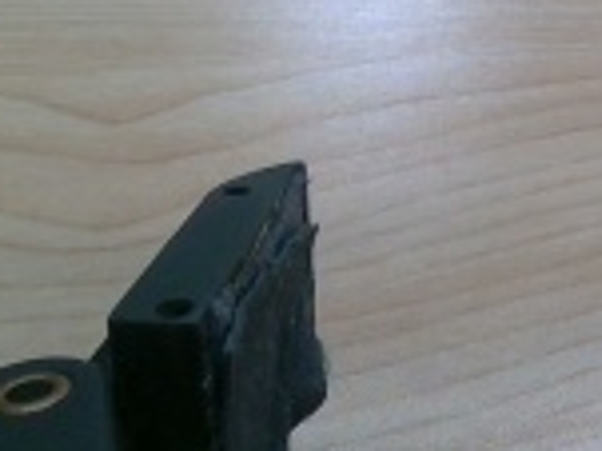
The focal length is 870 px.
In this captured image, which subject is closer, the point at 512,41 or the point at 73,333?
the point at 73,333

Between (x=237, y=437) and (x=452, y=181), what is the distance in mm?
96

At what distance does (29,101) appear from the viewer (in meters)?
0.167

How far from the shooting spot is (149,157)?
6.31 inches

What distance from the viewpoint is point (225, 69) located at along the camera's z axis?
0.177 metres

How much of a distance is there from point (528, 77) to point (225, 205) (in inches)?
4.40

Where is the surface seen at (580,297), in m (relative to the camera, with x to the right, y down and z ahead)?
(0.048, 0.013, 0.145)

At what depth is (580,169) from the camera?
165 mm

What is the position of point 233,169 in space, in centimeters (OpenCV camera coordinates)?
(-1.1, -1.0, 16.0)

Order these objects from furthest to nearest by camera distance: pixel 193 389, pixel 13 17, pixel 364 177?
pixel 13 17, pixel 364 177, pixel 193 389

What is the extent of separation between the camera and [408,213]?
155 millimetres

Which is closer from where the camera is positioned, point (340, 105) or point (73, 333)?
point (73, 333)

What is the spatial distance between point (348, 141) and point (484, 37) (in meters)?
0.048

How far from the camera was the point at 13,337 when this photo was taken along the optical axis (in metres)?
0.135

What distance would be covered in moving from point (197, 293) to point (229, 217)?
16 mm

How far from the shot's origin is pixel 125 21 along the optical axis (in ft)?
0.605

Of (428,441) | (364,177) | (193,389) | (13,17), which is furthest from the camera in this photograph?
(13,17)

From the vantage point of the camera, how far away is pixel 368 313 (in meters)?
0.141

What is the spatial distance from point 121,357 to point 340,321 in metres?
0.071

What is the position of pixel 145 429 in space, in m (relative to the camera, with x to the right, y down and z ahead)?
(-0.012, 0.016, 0.073)

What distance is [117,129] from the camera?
16.4cm
